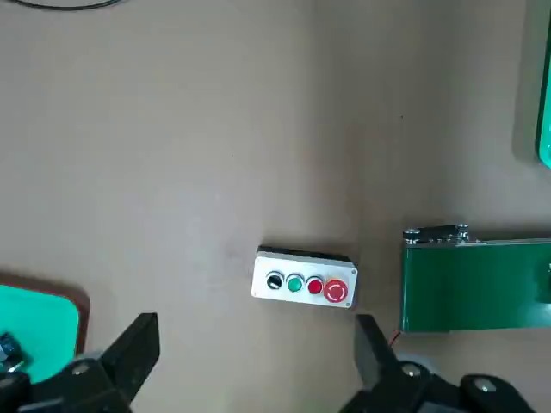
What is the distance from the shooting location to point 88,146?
1.889 ft

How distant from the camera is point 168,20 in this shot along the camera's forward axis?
542 millimetres

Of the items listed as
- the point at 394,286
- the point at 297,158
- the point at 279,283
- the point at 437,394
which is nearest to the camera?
the point at 437,394

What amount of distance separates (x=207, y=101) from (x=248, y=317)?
0.398 metres

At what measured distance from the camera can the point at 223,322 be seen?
0.636 m

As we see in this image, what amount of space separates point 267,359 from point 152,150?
44.8cm

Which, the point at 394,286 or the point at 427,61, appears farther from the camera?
the point at 394,286

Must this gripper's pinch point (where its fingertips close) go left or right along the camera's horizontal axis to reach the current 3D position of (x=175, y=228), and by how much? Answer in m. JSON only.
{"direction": "left", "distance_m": 0.175}

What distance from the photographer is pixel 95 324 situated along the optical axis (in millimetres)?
634

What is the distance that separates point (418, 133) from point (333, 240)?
0.239 m

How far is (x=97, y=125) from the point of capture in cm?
57.0

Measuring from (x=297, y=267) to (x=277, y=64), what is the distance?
33.8cm

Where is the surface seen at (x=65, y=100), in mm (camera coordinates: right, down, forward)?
(-358, -189, 562)

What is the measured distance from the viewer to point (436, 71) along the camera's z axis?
561 millimetres

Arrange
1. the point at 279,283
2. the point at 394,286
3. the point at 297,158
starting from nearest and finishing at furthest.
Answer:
the point at 279,283
the point at 297,158
the point at 394,286

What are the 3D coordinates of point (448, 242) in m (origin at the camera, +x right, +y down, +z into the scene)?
(0.290, 0.052, 0.559)

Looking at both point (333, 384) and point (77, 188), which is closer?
point (77, 188)

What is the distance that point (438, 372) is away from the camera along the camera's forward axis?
659 mm

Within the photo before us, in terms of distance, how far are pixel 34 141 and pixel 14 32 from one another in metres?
0.174

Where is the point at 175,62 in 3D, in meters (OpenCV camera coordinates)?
(-0.169, -0.249, 0.554)

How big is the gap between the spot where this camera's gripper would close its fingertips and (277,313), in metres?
0.499

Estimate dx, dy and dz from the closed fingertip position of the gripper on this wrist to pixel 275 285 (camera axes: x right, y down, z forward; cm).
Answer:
(0.7, 6.9, 38.3)

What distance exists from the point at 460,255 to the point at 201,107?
0.502 m

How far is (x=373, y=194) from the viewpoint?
0.597 m

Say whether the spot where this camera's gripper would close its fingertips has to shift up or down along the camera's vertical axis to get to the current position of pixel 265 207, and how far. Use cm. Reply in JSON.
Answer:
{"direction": "up", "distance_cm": 5.7}

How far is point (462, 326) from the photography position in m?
0.573

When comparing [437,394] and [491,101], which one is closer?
[437,394]
